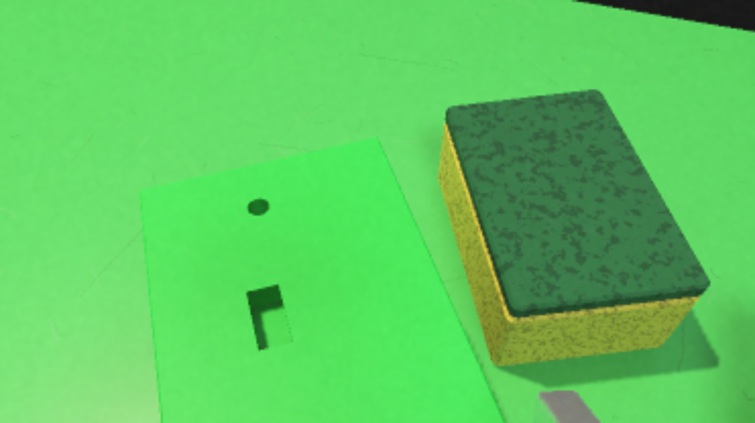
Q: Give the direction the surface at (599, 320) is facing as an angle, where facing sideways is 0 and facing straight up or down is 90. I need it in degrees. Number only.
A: 2
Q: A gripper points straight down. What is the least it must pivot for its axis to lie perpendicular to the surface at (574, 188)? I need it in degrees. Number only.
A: 0
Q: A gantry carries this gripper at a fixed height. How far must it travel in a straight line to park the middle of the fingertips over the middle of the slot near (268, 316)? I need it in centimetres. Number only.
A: 2.9
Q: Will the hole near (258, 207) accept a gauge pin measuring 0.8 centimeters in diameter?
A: no
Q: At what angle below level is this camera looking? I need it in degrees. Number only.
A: 50
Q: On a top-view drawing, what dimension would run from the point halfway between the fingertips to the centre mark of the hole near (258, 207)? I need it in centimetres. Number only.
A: 6.0
